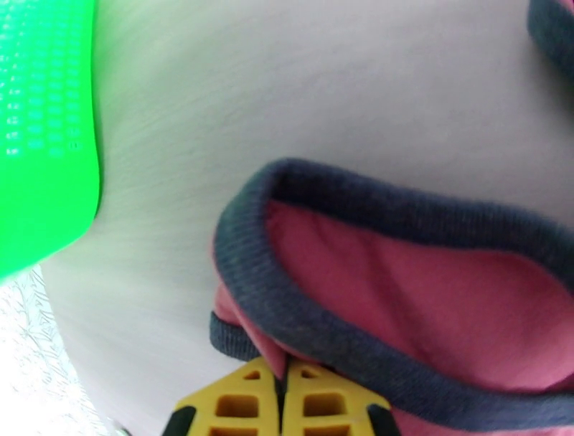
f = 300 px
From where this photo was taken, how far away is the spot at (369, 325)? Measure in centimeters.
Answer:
I'd estimate 7.4 centimeters.
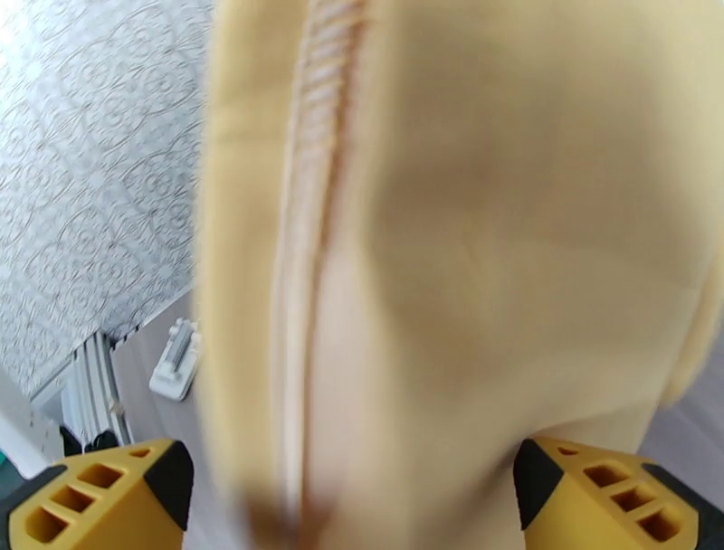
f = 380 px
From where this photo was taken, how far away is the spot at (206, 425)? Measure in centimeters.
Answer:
I'd estimate 39.7 centimeters.
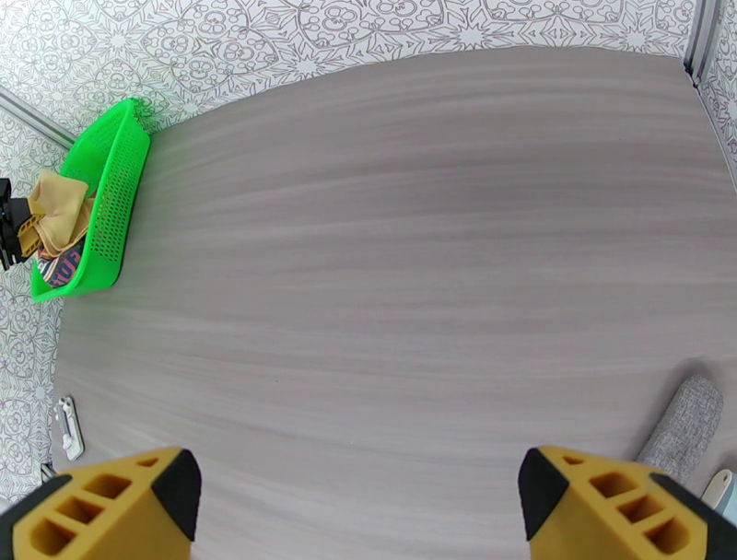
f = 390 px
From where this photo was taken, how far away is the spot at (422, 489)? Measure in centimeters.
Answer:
I'd estimate 30.2 centimeters.
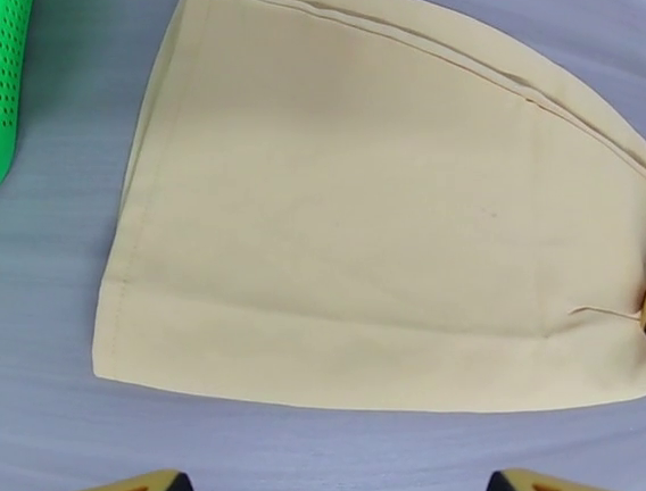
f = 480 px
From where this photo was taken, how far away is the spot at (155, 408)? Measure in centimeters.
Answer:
I'd estimate 24.1 centimeters.
